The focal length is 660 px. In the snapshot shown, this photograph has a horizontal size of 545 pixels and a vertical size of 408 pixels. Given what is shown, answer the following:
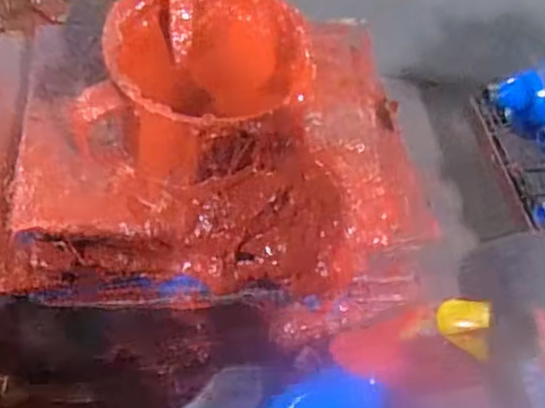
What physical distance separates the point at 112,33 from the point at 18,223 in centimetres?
14.1

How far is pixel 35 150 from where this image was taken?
0.471 metres

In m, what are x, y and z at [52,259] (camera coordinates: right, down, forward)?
(-0.152, 0.039, 0.448)

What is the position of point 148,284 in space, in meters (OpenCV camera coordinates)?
(-0.093, 0.061, 0.488)

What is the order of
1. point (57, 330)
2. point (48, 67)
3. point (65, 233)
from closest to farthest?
point (65, 233) → point (48, 67) → point (57, 330)

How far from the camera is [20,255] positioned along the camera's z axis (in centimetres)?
46.4

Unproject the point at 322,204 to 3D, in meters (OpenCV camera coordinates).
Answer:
(0.034, 0.000, 0.456)

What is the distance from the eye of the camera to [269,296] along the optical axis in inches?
20.69

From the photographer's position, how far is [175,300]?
1.679ft

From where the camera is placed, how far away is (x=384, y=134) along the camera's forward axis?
1.823 feet

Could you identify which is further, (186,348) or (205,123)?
(186,348)

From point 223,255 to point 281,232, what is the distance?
0.043 m

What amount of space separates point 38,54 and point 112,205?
15.2 centimetres

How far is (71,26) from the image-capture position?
542 mm

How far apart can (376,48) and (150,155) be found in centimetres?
67.4

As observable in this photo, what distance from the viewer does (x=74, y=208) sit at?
1.478 ft

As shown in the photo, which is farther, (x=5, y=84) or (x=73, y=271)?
(x=5, y=84)

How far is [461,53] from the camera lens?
0.987m

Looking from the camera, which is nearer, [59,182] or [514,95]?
[59,182]

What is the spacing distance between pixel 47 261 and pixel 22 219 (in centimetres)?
3.4

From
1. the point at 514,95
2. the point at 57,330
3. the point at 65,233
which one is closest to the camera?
the point at 65,233

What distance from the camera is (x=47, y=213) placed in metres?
0.444

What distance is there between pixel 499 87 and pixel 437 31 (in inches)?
11.92
